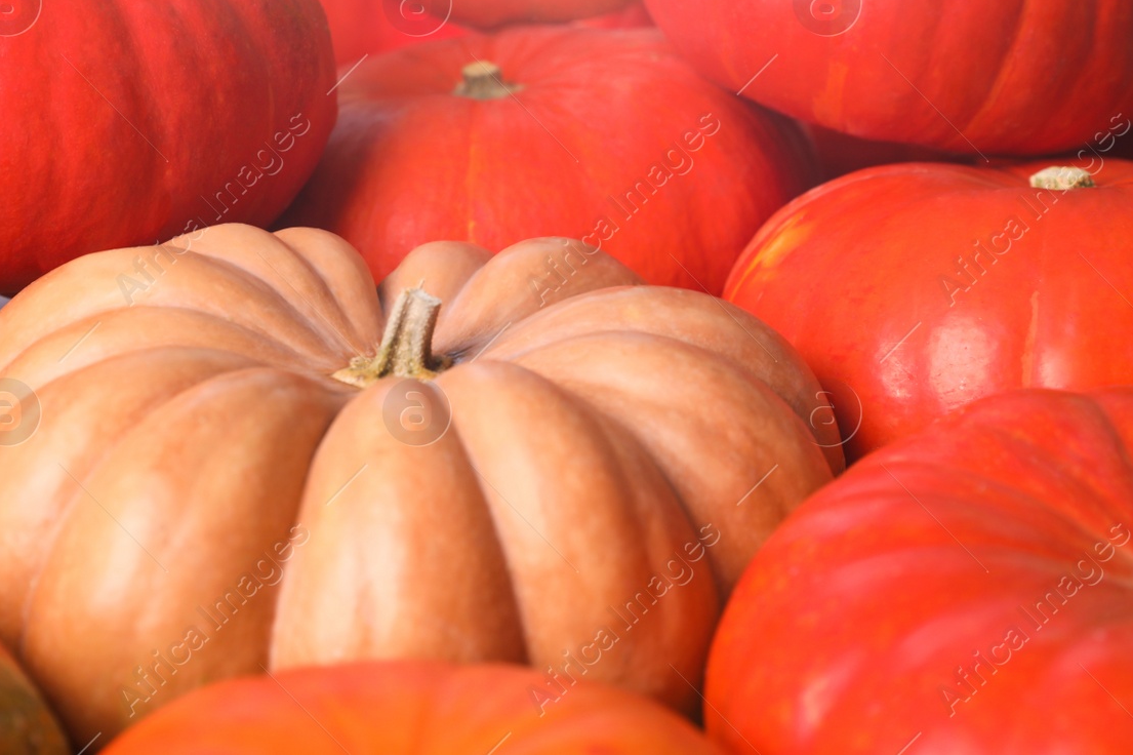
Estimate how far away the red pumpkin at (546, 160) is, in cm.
109.6
